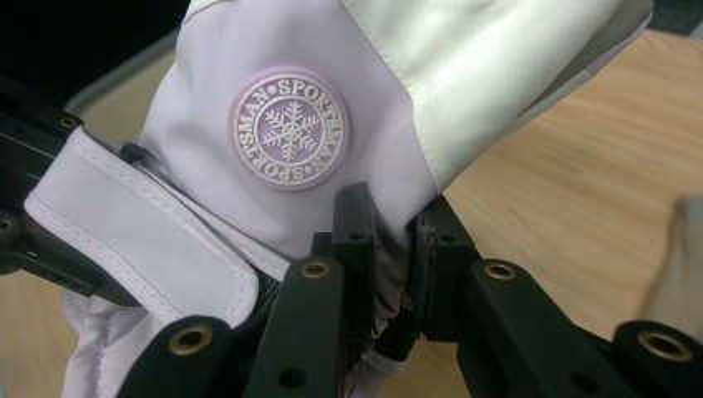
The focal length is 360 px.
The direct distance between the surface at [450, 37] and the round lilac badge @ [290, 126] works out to 4.3 cm.
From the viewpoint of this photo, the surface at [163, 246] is 8.6 cm away.
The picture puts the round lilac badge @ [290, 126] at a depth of 8.9 cm.
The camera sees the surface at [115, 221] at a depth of 8.7 cm.
